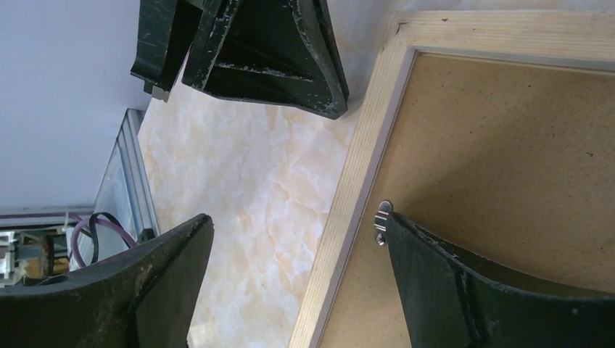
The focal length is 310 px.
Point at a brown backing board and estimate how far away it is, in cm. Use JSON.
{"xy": [496, 172], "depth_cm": 12.1}
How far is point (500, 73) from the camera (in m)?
0.12
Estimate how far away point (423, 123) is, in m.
0.14
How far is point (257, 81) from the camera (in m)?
0.16
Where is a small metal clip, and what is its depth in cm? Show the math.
Pixel: (385, 208)
Edges: (378, 244), (385, 200)
Apparent size = sqrt((385 - 378)**2 + (244 - 200)**2) = 45 px
True size ~ 2.3 cm
Distance = focal length * true size / apparent size = 310 * 2.3 / 45 = 15.8 cm
